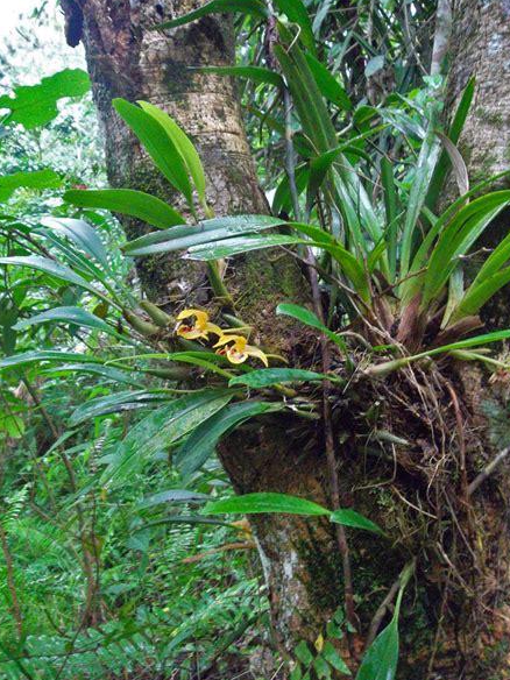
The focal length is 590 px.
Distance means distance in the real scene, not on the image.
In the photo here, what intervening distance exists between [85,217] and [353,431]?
0.83 meters

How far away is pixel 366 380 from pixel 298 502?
172mm

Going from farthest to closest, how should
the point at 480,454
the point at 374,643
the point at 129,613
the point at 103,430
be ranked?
1. the point at 103,430
2. the point at 129,613
3. the point at 480,454
4. the point at 374,643

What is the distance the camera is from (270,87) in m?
1.95

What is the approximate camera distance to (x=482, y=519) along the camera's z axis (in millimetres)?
715

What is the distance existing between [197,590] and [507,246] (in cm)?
116

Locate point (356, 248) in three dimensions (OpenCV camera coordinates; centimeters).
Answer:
(14, -13, 84)

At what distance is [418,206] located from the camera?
0.83m

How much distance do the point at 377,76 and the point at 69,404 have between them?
5.33 ft

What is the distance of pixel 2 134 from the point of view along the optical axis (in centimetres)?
91

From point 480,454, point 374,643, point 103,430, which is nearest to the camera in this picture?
point 374,643

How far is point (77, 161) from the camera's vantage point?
202 inches

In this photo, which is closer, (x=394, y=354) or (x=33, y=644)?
(x=394, y=354)

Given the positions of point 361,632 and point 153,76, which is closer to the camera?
point 361,632

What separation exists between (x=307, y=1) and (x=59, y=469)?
72.6 inches

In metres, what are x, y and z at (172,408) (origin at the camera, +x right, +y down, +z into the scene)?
(-0.10, 0.08, 0.69)

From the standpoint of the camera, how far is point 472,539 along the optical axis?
2.29 ft

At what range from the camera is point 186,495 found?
3.22 feet

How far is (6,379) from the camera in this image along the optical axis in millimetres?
1160

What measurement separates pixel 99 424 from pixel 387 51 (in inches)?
59.2

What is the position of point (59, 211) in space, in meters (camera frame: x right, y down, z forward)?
(-0.42, -0.28, 1.27)

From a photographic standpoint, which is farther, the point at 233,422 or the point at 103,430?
the point at 103,430

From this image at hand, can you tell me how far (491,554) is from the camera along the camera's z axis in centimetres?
71
